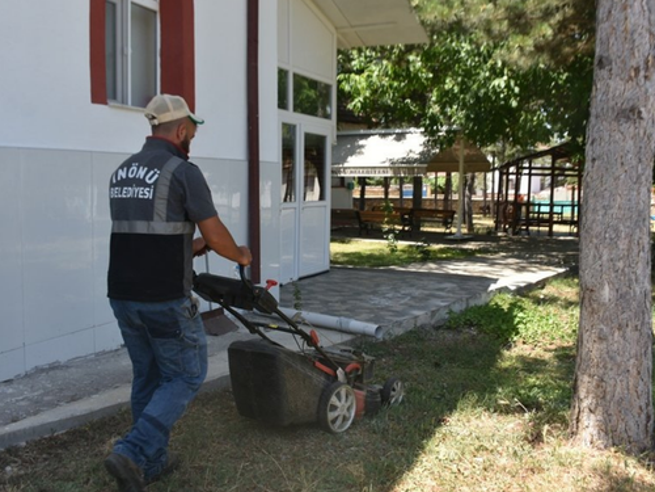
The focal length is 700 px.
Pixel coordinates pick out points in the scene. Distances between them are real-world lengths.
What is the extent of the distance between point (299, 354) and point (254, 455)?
0.65 metres

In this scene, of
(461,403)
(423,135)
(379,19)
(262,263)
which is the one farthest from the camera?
(423,135)

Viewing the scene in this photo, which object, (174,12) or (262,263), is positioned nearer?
(174,12)

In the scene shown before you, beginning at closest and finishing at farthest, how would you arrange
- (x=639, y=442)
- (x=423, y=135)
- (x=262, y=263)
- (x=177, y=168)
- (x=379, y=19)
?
(x=177, y=168)
(x=639, y=442)
(x=262, y=263)
(x=379, y=19)
(x=423, y=135)

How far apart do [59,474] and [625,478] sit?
307cm

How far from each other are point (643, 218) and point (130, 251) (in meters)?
2.83

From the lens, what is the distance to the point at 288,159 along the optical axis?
10.1 meters

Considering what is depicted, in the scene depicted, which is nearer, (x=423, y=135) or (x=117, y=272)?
(x=117, y=272)

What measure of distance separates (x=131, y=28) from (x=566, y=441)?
200 inches

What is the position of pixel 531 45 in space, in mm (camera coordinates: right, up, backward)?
(2764, 2721, -9623)

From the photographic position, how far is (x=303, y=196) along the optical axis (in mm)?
10455

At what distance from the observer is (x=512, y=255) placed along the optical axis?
15038 millimetres

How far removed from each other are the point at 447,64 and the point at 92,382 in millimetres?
12657

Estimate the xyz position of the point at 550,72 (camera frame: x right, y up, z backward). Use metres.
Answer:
(3.84, 2.97, -12.19)

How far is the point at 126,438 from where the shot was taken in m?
3.52

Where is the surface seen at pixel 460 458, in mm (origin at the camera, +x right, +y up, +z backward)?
(781, -1248, -4155)

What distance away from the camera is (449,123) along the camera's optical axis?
17413 mm

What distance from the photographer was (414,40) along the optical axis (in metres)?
11.9

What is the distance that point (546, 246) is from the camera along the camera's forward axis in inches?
696

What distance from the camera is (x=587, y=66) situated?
11.2 m

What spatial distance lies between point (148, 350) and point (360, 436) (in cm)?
154

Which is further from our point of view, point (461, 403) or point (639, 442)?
point (461, 403)

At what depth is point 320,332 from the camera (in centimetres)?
692
